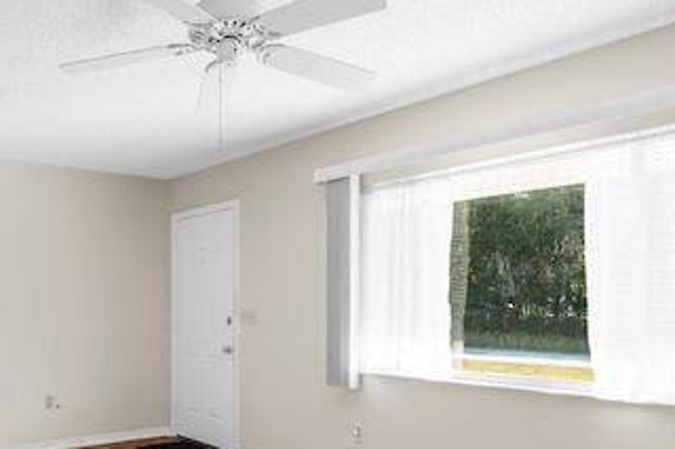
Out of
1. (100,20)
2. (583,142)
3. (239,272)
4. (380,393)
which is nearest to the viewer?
(100,20)

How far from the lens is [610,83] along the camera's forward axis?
3.38 metres

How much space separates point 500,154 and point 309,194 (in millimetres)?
1528

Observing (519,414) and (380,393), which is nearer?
(519,414)

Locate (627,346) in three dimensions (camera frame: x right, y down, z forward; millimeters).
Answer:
(1267, 560, 3100)

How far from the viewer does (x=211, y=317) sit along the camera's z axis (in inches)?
222

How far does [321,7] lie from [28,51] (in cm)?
164

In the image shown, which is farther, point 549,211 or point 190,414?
point 190,414

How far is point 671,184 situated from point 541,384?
1108mm

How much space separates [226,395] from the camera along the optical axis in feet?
17.6

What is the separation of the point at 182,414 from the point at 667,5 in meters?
4.74

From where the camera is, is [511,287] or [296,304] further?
[296,304]

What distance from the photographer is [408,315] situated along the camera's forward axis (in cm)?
403

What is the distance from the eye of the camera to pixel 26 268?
5.28 meters

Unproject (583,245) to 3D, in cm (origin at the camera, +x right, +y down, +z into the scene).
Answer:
(118, 12, 345)

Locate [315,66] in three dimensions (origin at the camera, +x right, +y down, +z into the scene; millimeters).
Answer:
(-105, -621, 2773)

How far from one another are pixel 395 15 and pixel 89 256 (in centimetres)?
382

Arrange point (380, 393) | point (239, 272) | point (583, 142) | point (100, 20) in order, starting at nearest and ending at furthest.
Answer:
point (100, 20), point (583, 142), point (380, 393), point (239, 272)

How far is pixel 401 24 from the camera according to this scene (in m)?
3.08

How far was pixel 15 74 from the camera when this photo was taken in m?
3.37

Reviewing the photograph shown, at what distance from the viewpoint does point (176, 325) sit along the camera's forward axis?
20.0ft

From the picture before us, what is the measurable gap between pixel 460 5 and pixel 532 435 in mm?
2067

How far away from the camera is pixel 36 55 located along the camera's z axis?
3135 mm
